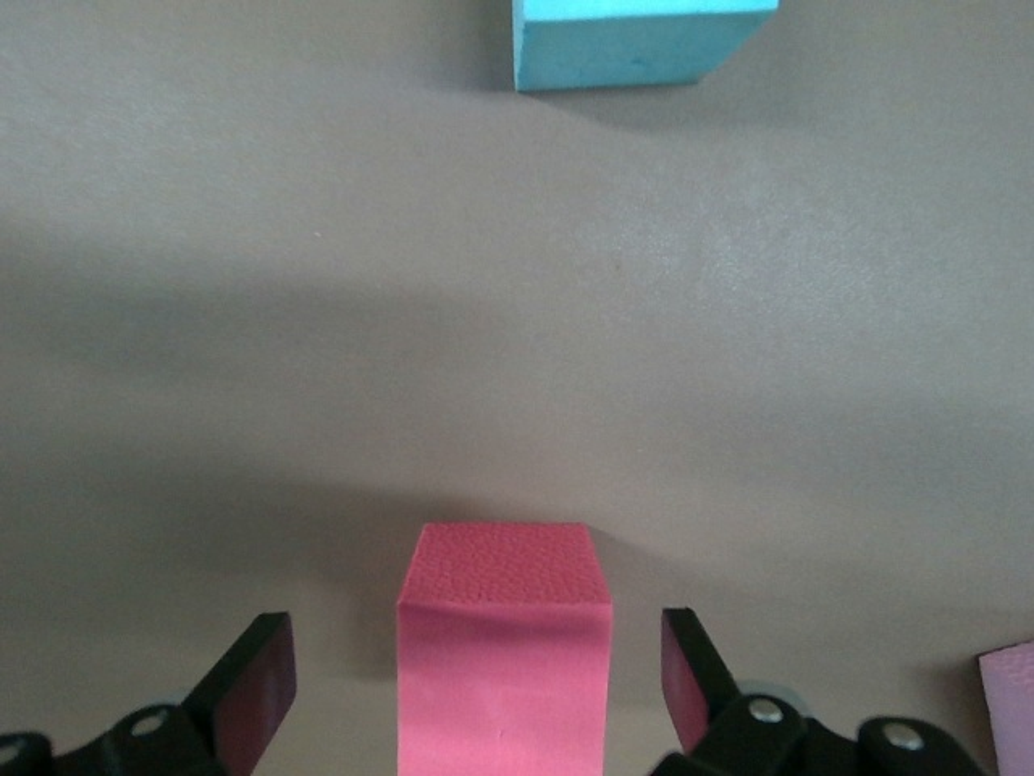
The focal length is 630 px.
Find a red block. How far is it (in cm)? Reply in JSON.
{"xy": [504, 649], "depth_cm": 16.5}
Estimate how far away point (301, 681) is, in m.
0.234
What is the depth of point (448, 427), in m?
0.220
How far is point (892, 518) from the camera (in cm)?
23.0
